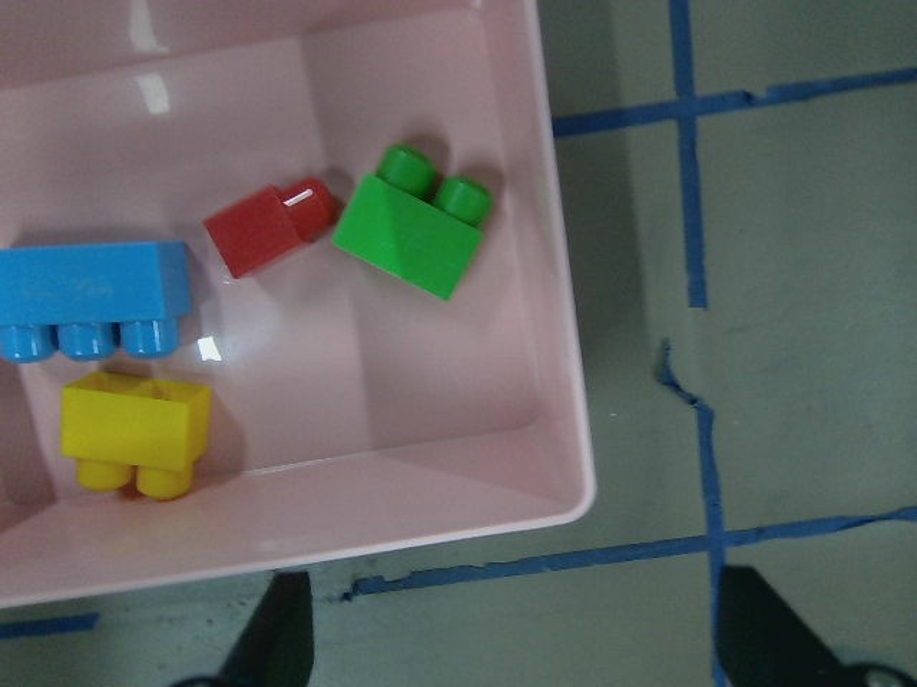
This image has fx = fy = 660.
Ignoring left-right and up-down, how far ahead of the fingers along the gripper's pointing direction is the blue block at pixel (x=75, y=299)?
Looking down the gripper's axis, the fingertips are behind the blue block at pixel (x=75, y=299) by 16.2 cm.
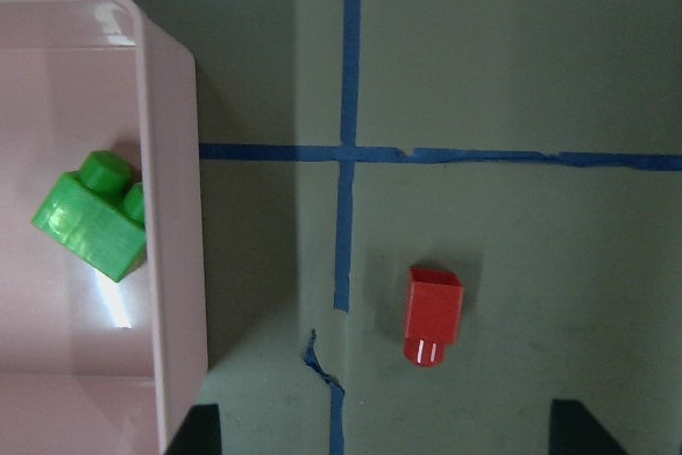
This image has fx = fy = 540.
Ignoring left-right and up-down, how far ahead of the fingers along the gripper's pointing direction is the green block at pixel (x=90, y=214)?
Looking down the gripper's axis, the fingertips are behind the green block at pixel (x=90, y=214) by 15.9 cm.
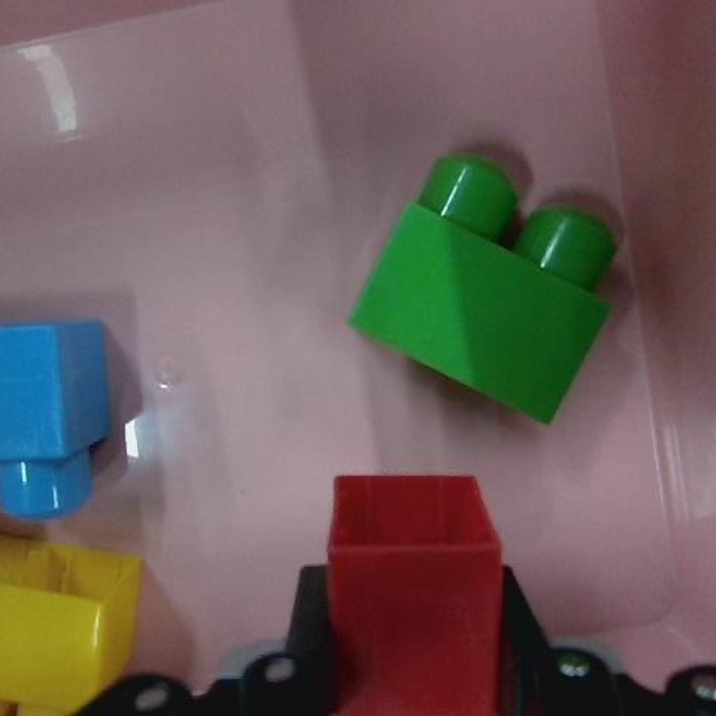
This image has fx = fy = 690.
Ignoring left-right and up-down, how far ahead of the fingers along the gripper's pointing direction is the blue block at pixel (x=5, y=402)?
Looking down the gripper's axis, the fingertips are behind the blue block at pixel (x=5, y=402) by 3.5 cm.
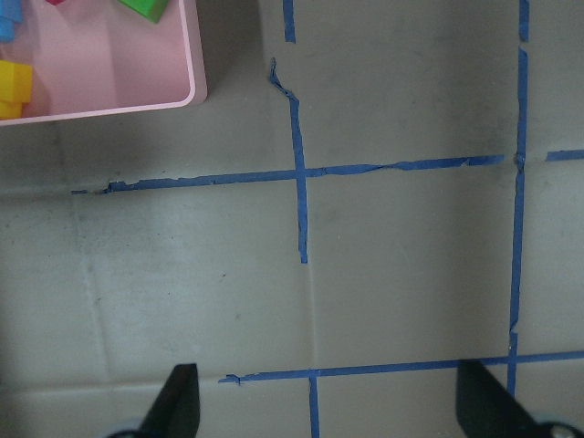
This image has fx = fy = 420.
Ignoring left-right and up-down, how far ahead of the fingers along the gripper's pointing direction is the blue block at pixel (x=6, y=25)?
Looking down the gripper's axis, the fingertips are behind the blue block at pixel (x=6, y=25) by 26.1 cm.
